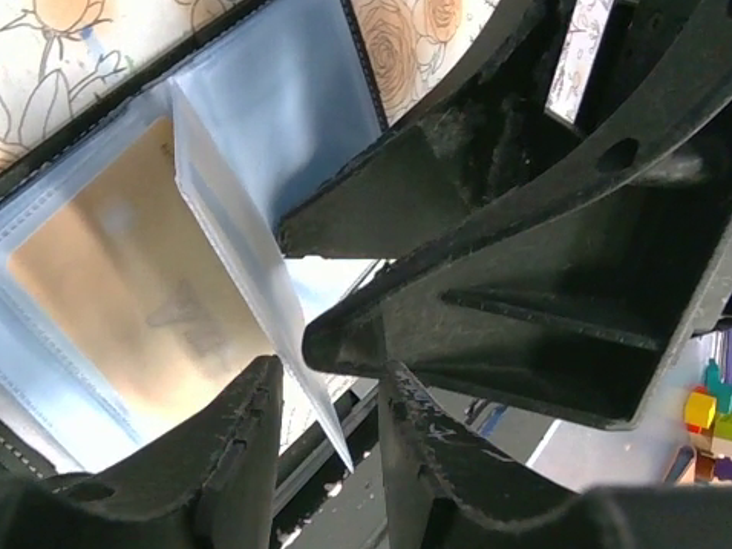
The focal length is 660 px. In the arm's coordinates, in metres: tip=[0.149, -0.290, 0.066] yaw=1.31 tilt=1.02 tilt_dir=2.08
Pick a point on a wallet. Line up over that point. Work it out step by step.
Wallet: at (78, 304)
Going straight down, the gripper lands at: (177, 325)
Error right in the image: about -0.028 m
Error up in the image: about 0.012 m
Image right, in the arm's axes = (cos(yaw), sin(yaw)) = (cos(1.31), sin(1.31)) = (0.258, 0.966)
Image up, in the arm's axes = (-sin(yaw), cos(yaw)) = (-0.966, 0.258)
Move = error right * image right + error up * image up = -0.028 * (0.258, 0.966) + 0.012 * (-0.966, 0.258) = (-0.019, -0.024) m
Goal = tip + move = (0.149, -0.290) + (-0.019, -0.024) = (0.130, -0.314) m
Length of the move = sqrt((-0.019)^2 + (-0.024)^2) = 0.031 m
Lined up to begin with (within 0.02 m)? 0.031 >= 0.02, so no
